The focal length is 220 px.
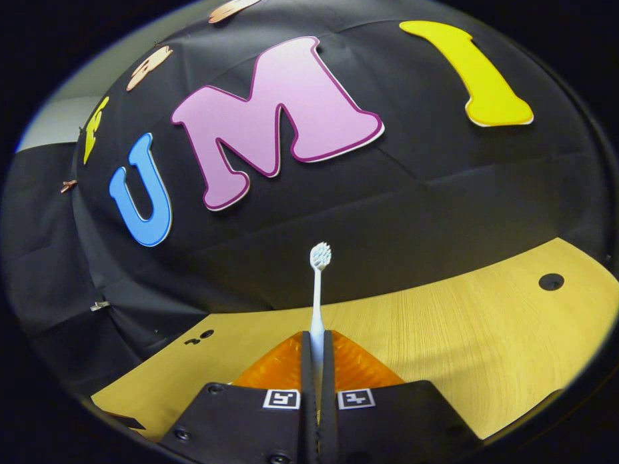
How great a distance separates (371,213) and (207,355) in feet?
1.714

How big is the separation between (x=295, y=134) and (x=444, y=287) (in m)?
0.401

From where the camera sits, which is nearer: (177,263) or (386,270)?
(386,270)

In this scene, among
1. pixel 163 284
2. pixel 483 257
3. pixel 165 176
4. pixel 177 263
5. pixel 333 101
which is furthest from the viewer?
pixel 163 284

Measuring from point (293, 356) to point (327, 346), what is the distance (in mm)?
22

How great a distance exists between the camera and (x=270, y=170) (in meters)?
0.338

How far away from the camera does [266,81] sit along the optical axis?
0.275 m

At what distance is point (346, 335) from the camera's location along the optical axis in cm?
33.2

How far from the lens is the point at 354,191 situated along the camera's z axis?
0.323 m

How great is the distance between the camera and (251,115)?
30.4cm

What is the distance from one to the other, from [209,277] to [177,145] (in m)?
0.383

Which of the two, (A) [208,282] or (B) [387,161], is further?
(A) [208,282]

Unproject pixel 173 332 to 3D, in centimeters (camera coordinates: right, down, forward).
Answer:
(-56.3, 45.7, 65.5)

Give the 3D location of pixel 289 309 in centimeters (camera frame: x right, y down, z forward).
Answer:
(-5.3, 22.4, 51.8)

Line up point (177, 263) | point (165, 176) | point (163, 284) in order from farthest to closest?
1. point (163, 284)
2. point (177, 263)
3. point (165, 176)

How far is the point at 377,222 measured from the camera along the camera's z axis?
0.338 metres

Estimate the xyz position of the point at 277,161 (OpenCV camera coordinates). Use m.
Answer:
(-0.053, -0.130, 0.329)

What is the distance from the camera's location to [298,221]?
0.372m

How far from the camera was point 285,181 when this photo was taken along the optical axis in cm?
34.4

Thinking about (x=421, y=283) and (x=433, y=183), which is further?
(x=421, y=283)

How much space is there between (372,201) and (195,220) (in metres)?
0.364

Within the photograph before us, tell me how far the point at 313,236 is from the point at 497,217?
0.342 meters

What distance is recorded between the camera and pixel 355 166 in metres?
0.306
